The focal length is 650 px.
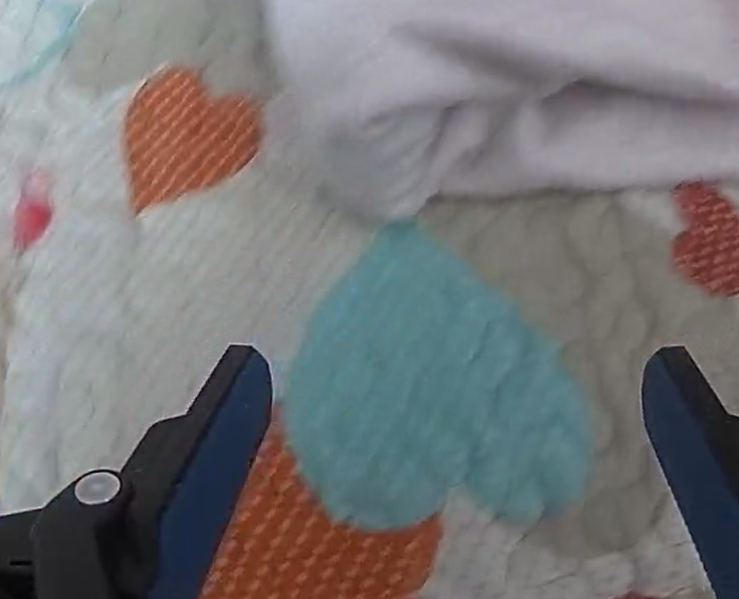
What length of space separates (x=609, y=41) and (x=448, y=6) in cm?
4.9

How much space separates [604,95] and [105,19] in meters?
0.21

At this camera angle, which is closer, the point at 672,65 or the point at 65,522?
the point at 65,522

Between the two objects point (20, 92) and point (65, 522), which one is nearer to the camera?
point (65, 522)

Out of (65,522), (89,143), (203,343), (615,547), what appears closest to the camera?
(65,522)

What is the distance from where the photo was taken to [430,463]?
17.6 cm

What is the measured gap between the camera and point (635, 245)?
0.20 meters

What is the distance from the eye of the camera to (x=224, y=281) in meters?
0.20

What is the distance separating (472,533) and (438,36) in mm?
134

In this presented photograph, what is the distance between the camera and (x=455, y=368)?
185 millimetres

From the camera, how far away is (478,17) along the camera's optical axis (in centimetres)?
15.8

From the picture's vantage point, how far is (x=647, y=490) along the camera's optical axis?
0.17 m

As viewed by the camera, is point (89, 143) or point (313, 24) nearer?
point (313, 24)

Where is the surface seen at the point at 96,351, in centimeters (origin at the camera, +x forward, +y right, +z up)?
(18.7, -8.4, -1.8)

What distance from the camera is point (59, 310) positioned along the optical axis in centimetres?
19.2

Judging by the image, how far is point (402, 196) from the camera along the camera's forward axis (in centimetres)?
18.8

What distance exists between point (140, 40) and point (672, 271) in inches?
8.69

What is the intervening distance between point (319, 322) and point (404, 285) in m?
0.03

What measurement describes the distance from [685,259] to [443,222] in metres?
0.08

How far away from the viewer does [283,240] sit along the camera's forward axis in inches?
7.97

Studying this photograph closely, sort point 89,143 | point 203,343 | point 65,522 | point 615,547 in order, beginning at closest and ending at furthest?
point 65,522 → point 615,547 → point 203,343 → point 89,143

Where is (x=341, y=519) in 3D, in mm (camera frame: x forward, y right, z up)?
(171, -9, -61)

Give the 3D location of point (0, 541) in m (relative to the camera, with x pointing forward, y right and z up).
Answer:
(0.075, -0.051, -0.035)
